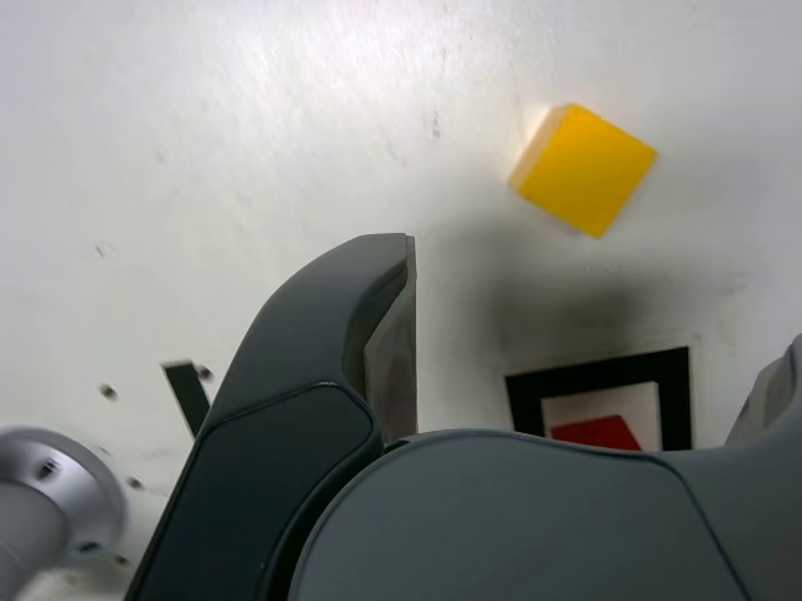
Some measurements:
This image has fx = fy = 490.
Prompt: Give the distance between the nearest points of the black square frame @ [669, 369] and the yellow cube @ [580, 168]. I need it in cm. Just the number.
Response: 8.1

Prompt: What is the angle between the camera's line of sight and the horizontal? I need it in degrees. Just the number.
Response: 70

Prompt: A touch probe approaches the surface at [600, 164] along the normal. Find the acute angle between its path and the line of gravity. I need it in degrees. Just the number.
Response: 3

